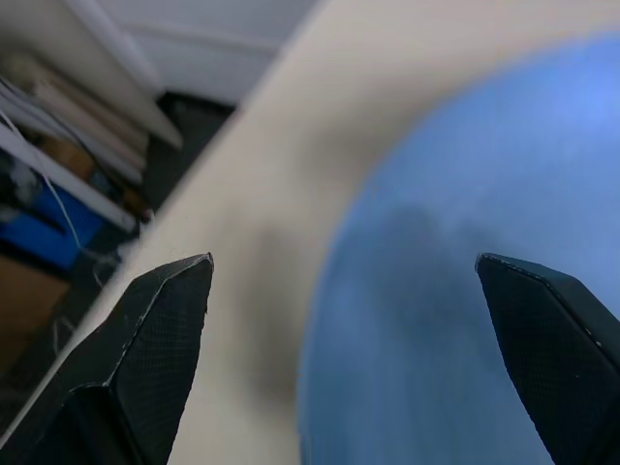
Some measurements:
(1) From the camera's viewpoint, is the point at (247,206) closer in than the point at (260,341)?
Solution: no
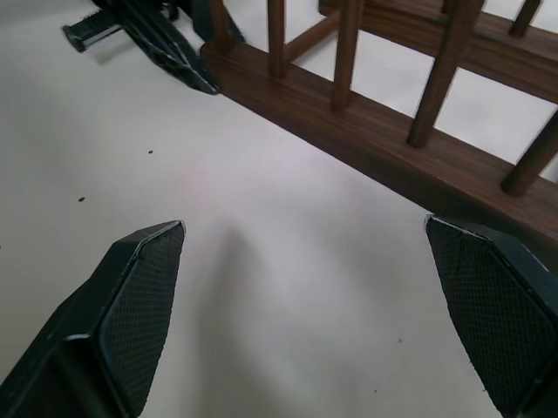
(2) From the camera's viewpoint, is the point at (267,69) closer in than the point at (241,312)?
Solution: no
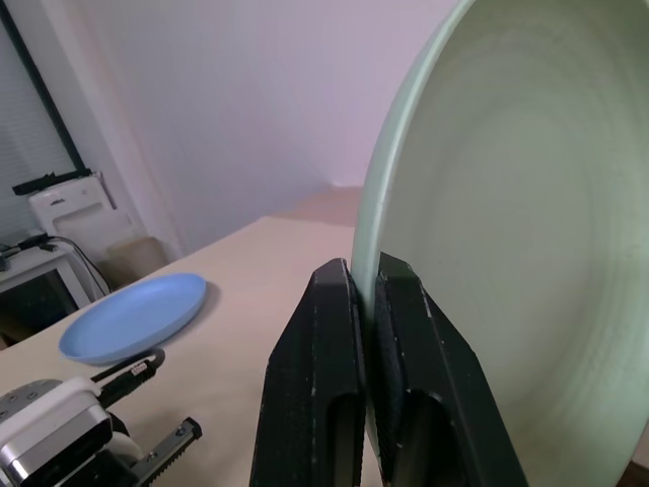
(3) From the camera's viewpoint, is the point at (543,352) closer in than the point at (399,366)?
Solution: no
